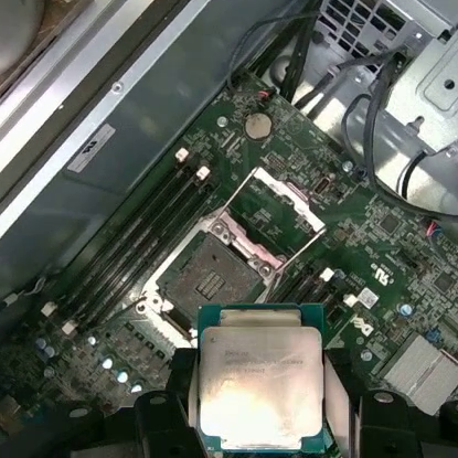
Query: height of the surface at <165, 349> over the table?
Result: 18 millimeters
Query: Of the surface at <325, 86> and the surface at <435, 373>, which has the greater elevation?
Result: The surface at <435, 373>
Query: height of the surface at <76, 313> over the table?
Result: 25 millimeters
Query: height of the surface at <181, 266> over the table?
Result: 20 millimeters
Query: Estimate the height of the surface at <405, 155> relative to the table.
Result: 0 millimeters
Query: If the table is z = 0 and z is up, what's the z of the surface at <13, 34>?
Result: 31 millimeters
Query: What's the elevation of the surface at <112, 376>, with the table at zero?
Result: 20 millimeters
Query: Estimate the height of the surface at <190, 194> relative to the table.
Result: 23 millimeters
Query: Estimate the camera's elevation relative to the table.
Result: 347 millimeters
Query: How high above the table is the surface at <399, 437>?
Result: 247 millimeters
